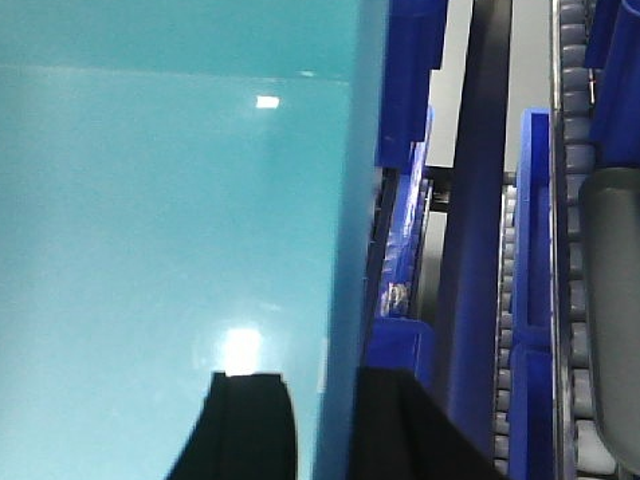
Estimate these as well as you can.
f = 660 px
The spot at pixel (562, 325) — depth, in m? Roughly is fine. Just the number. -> 0.50
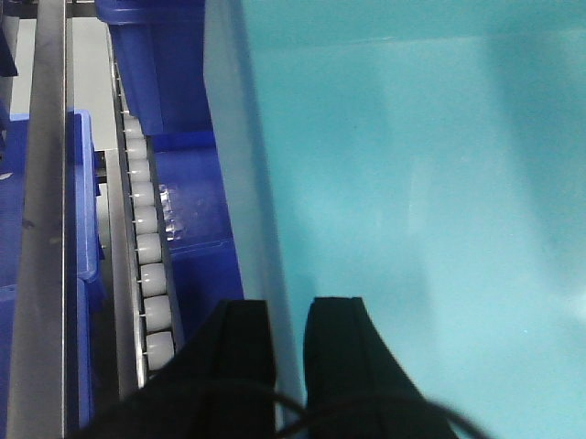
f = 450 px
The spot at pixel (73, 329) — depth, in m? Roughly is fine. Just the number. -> 0.37
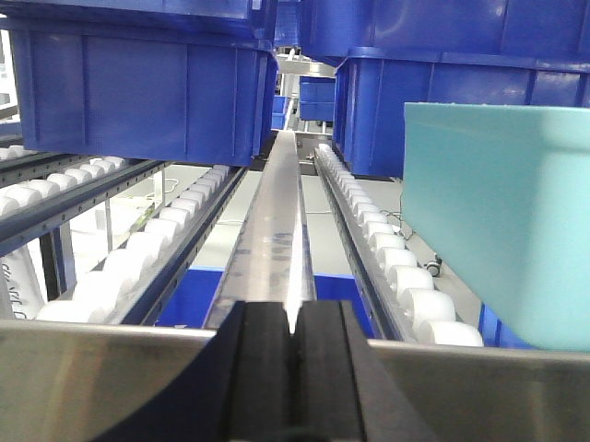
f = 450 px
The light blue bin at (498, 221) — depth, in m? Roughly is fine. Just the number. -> 0.24
